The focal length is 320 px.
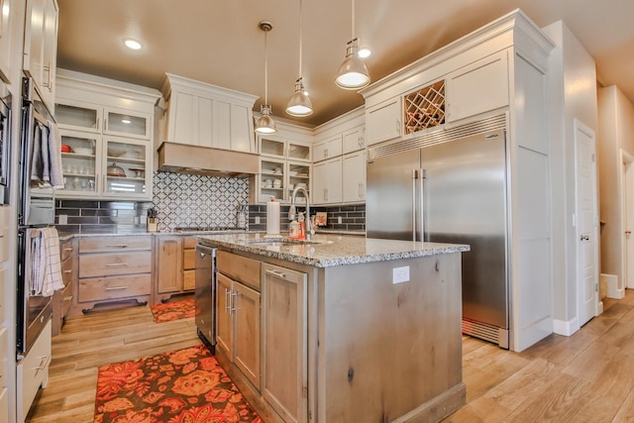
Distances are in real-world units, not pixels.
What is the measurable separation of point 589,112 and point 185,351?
4.59m

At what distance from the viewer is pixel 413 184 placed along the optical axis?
10.4 feet

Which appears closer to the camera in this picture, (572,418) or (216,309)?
(572,418)

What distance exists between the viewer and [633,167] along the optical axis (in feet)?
15.4

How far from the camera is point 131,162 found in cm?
396

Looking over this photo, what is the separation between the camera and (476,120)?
2.75 meters

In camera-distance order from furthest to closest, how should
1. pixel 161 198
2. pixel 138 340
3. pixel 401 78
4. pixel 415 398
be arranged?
pixel 161 198 > pixel 401 78 > pixel 138 340 > pixel 415 398

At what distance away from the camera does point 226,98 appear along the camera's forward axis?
4.35 m

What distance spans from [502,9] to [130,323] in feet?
14.6

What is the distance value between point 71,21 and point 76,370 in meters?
2.91

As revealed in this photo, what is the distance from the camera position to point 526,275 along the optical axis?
2.57 metres

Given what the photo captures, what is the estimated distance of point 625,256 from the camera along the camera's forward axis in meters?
4.61

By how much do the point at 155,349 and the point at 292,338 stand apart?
5.74 feet

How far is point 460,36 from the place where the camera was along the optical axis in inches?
123

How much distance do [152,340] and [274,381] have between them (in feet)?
5.68

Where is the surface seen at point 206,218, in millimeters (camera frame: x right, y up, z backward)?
(-1633, -103, -4691)

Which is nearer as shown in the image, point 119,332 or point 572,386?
point 572,386

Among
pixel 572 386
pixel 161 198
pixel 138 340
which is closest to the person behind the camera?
pixel 572 386

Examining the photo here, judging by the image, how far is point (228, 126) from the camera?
436cm

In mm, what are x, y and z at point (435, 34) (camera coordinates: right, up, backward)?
(1143, 1713, -3064)

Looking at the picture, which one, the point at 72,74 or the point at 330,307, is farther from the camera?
the point at 72,74

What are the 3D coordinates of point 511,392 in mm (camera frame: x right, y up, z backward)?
(1156, -1077, -1885)

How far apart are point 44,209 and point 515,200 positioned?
10.3 feet
